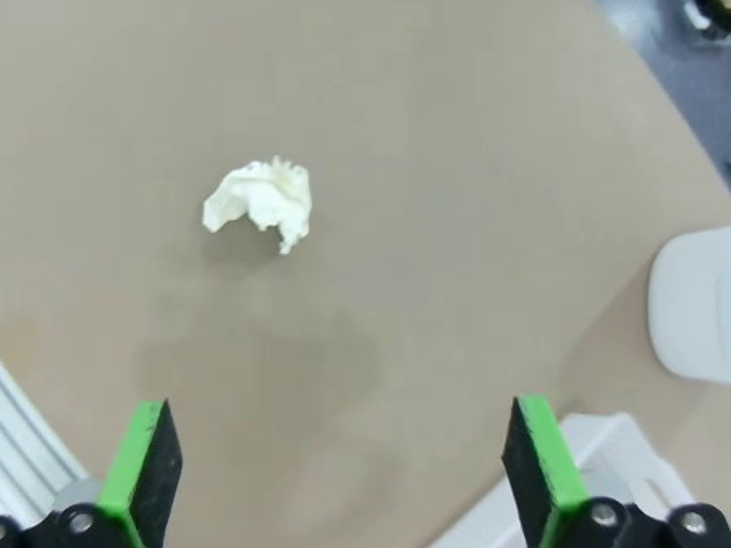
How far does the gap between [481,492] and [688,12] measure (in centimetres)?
171.5

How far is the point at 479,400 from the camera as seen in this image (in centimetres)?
44.1

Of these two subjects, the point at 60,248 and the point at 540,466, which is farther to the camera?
the point at 60,248

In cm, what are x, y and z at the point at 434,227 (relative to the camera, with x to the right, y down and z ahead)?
(5.2, -3.5, 44.0)

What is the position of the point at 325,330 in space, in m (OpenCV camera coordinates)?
(-0.028, 0.041, 0.420)

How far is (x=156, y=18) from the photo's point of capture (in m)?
0.404

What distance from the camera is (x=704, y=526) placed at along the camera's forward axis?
8.3cm

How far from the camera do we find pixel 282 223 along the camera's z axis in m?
0.379

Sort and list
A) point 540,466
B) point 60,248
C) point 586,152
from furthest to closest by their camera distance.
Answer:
point 586,152 > point 60,248 > point 540,466

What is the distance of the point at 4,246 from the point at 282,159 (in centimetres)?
21.9

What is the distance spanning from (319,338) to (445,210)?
0.443 feet

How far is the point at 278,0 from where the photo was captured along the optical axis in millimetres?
424

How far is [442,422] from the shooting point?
1.426 feet

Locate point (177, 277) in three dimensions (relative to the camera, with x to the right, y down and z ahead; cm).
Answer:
(-13.3, 0.3, 40.0)

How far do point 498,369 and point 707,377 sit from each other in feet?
0.610

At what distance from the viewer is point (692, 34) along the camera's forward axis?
157.7 centimetres

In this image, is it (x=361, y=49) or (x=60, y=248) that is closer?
(x=60, y=248)

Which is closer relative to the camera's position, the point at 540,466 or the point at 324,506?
the point at 540,466

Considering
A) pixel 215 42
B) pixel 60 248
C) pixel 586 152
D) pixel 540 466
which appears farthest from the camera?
pixel 586 152

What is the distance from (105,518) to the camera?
0.090 meters

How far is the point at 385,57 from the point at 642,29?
1.496 m

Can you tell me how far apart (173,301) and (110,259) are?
55 mm

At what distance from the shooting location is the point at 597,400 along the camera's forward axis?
46.3 cm
